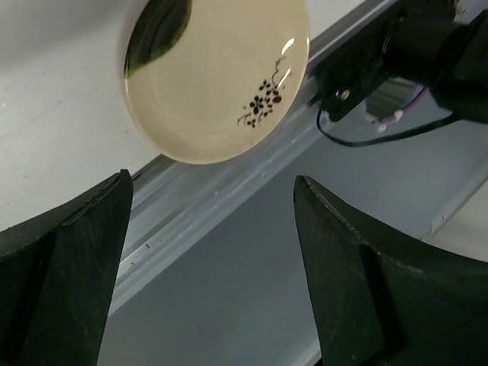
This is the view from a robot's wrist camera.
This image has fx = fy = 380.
How far forward until the jaws are level with the cream floral plate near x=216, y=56? Use centimetres. Tell me briefly.
Answer:
Estimated 14.0 cm.
Is the gripper lined up with the cream floral plate to within 4 cm? Answer yes or no.
Answer:
no
